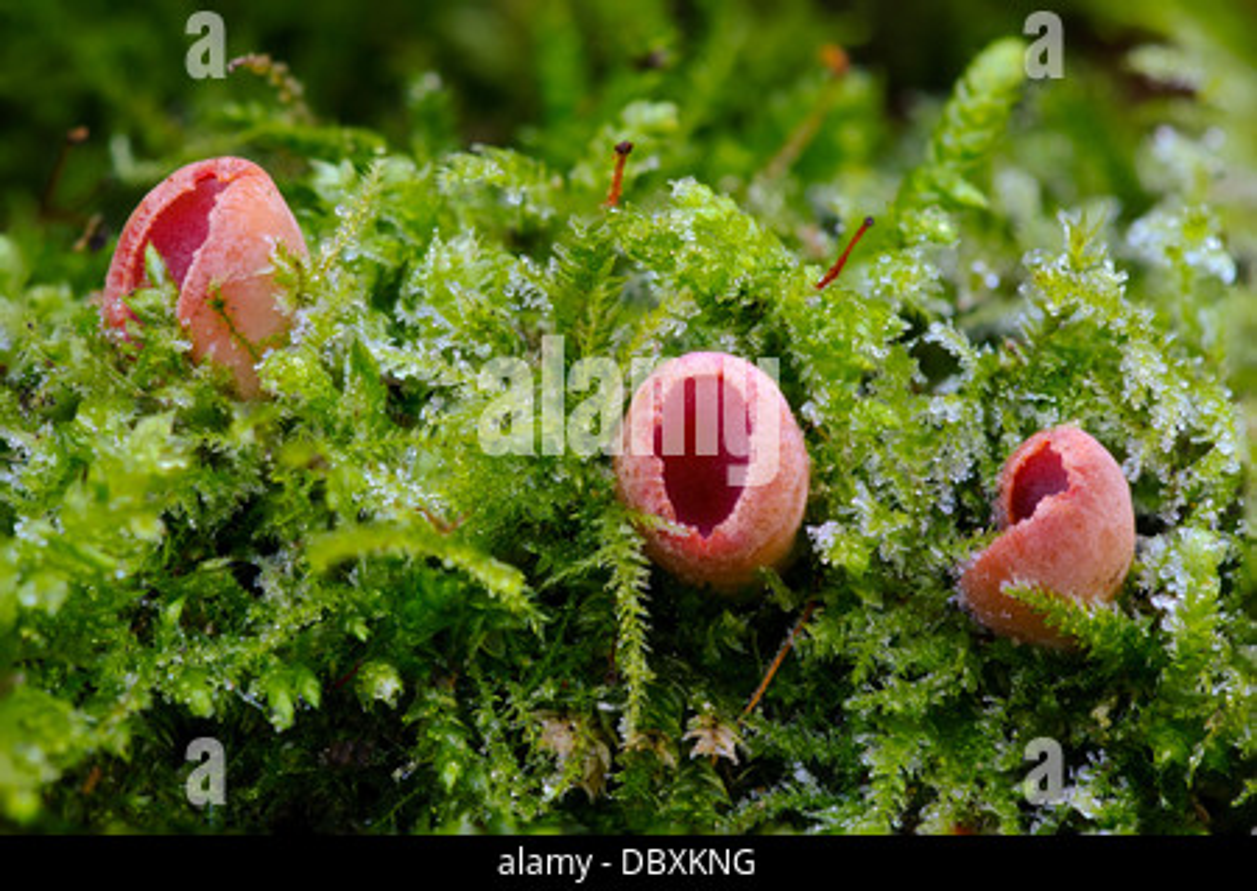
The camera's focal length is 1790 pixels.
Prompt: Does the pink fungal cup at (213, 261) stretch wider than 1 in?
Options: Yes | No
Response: No

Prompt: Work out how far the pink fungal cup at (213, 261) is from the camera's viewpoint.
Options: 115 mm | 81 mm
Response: 115 mm

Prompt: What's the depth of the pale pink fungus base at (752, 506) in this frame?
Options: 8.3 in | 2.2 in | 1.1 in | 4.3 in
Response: 4.3 in

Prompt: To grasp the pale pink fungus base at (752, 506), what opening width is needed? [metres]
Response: 0.012 m

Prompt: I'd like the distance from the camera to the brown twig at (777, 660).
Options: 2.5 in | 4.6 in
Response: 4.6 in

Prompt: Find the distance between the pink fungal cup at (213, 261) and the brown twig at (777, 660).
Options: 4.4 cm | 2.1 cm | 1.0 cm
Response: 4.4 cm

